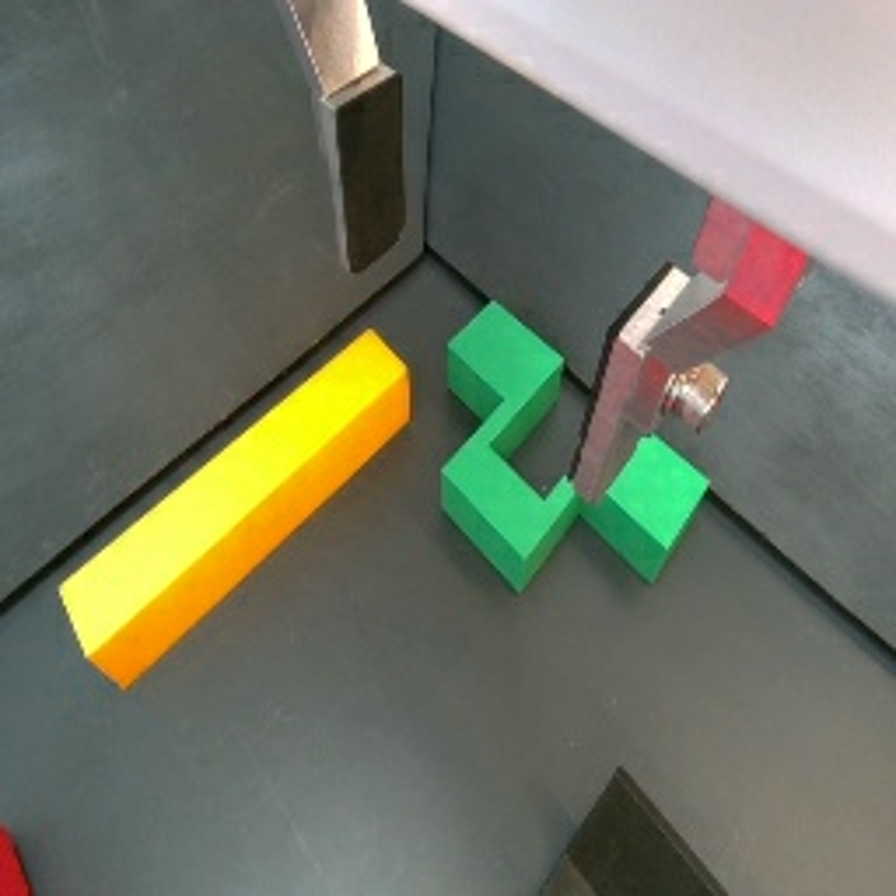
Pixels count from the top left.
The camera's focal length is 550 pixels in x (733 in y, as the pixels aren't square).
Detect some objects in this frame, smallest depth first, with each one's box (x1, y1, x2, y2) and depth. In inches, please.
1. red block: [693, 200, 808, 329], 3.5 in
2. black block: [542, 770, 724, 896], 8.8 in
3. yellow rectangular block: [60, 332, 410, 686], 10.4 in
4. green block: [581, 438, 710, 581], 11.5 in
5. green block: [441, 304, 578, 592], 13.4 in

